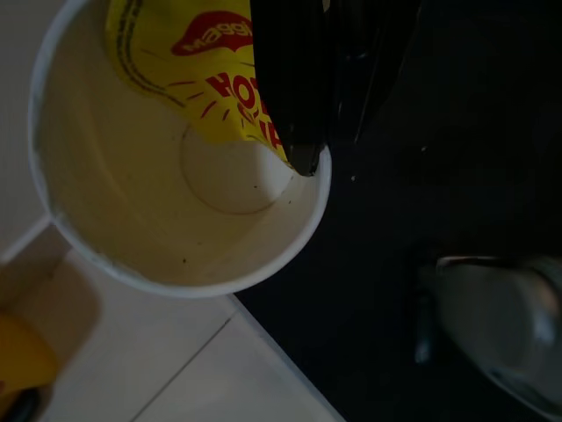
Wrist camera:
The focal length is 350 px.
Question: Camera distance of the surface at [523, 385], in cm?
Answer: About 23.4cm from the camera.

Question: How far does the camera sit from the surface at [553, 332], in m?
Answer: It's about 0.209m away.

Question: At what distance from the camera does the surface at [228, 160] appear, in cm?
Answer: Depth: 16.7cm.

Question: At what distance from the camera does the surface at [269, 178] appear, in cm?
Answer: The depth is 15.7cm.

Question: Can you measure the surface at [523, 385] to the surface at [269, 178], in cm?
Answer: About 23.0cm.

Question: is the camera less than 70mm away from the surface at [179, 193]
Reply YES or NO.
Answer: NO

